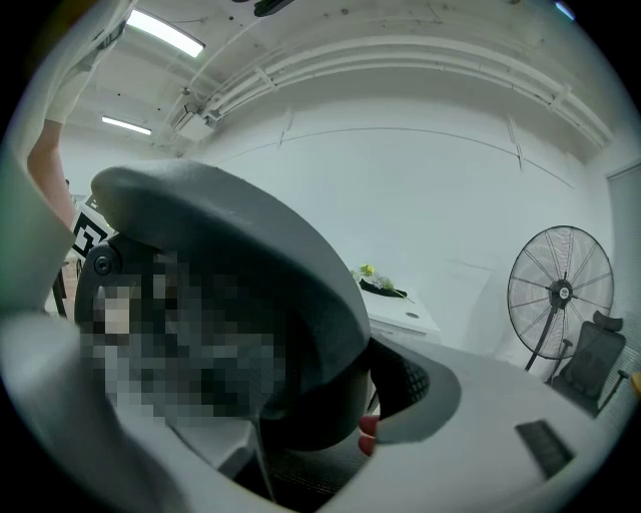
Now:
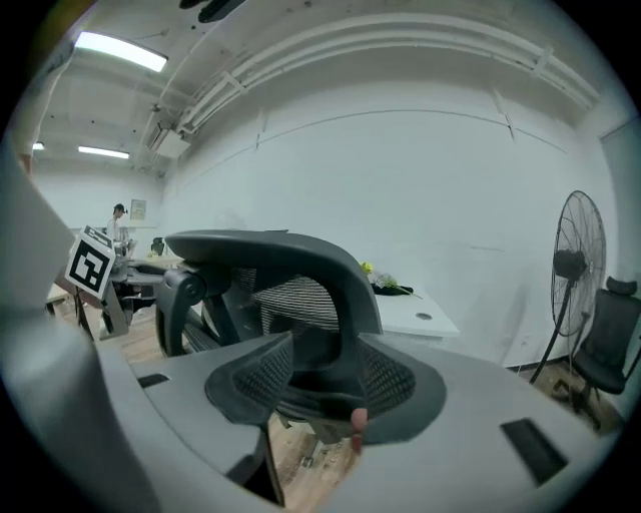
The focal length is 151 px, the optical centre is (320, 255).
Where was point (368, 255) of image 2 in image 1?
[369, 259]
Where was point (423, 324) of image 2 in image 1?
[410, 320]
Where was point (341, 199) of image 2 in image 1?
[353, 205]
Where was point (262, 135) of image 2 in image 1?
[287, 134]
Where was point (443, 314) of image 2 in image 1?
[429, 316]
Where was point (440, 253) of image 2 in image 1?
[435, 266]
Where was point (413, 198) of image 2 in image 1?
[418, 213]
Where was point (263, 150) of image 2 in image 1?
[286, 148]
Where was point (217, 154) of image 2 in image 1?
[240, 144]
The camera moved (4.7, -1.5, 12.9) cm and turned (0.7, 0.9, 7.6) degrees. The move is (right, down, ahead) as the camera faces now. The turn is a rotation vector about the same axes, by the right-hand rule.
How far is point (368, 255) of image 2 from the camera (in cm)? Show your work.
Same point in image 1: (369, 259)
Lens distortion: small
Corrected for the turn = (369, 259) rotated by (-0.7, -0.9, -7.6) degrees = (367, 254)
Shift in x = 367 - 368 = -1 px, too small to triangulate
Estimated depth ≈ 111.9 cm
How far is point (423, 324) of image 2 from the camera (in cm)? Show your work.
Same point in image 1: (410, 320)
Lens distortion: too large to triangulate
Estimated depth ≈ 52.3 cm
